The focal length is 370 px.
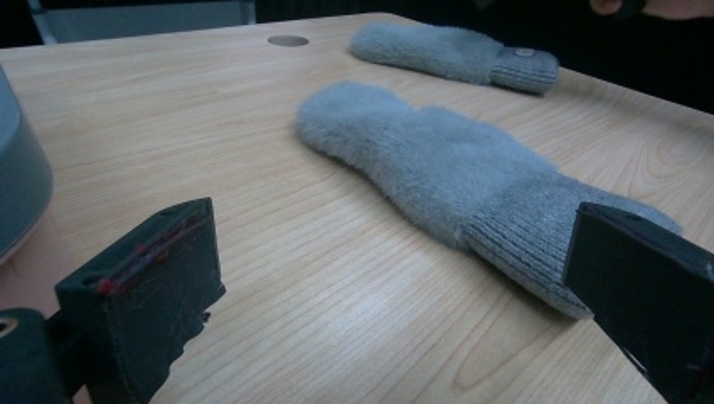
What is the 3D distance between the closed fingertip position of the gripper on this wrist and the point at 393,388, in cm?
5.8

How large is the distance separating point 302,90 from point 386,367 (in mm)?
262

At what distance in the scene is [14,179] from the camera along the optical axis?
2.56 inches

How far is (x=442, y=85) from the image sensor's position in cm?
36.8

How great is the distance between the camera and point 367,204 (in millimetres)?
206

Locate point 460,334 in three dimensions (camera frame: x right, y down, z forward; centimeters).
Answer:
(4.1, 5.2, 14.5)

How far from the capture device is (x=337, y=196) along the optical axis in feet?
0.687

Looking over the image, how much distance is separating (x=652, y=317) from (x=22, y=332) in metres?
0.102

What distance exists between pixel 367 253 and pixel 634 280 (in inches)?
4.60

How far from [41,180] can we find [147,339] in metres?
0.040

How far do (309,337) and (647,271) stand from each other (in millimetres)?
108

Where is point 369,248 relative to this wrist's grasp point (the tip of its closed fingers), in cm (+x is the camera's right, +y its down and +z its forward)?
(-0.4, 1.5, 6.6)

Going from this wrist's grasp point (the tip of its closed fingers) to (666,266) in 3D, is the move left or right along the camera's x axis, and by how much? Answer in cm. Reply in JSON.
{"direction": "right", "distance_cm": 4.5}

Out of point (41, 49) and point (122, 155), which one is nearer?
point (122, 155)

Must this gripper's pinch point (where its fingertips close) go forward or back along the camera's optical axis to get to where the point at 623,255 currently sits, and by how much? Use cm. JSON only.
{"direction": "back", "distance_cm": 4.1}

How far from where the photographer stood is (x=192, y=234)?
76 mm

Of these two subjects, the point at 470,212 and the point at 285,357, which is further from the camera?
the point at 470,212

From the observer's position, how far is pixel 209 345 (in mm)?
132

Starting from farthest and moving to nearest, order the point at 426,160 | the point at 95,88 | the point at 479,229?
the point at 95,88, the point at 426,160, the point at 479,229

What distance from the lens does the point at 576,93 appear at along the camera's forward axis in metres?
0.385

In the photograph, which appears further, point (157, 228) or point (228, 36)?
point (228, 36)

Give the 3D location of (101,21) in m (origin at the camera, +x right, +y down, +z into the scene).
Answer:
(-0.781, -0.555, 1.108)

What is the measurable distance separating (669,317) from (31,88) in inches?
15.69

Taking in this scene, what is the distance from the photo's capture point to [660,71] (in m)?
0.431

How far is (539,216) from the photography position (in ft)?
0.521

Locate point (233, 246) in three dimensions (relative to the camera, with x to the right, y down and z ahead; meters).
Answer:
(-0.058, 0.021, 0.172)

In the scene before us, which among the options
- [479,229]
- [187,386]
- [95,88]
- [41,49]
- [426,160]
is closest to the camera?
[187,386]
